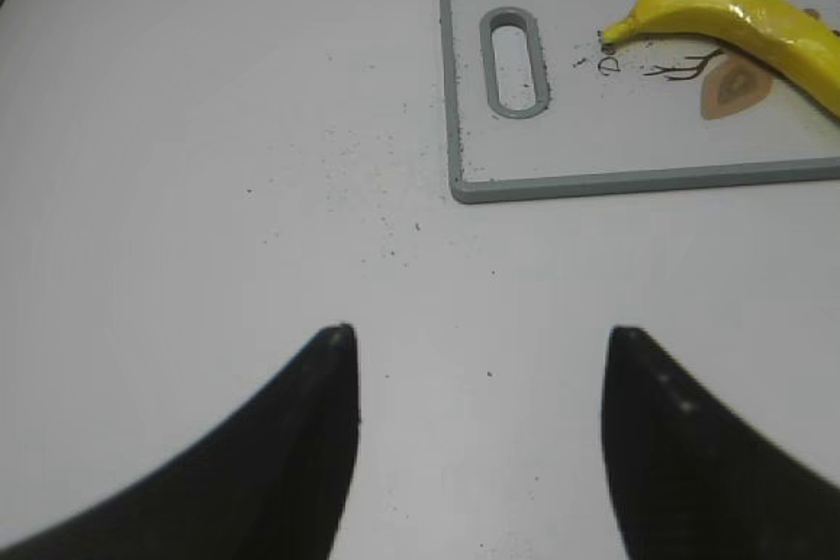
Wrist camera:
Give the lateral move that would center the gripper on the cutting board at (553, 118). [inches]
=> 2.0in to the right
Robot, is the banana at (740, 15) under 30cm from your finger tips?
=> no
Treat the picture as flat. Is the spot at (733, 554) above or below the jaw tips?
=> below
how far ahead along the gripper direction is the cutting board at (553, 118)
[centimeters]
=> 33.9cm
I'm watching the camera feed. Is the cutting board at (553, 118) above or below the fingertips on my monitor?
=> above
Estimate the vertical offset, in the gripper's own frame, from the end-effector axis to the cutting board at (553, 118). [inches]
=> 1.6in down
